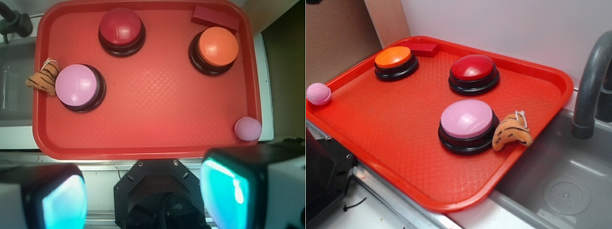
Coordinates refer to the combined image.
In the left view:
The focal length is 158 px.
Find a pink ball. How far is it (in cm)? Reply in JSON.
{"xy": [248, 128], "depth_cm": 26.2}
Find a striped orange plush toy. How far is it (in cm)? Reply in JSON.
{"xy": [44, 78], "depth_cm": 25.1}
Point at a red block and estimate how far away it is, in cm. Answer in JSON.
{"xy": [215, 17], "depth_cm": 28.1}
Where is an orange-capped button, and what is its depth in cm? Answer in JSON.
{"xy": [217, 47], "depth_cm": 25.6}
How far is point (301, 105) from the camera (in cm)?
23.2
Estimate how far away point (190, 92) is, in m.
0.287
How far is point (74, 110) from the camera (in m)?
0.270
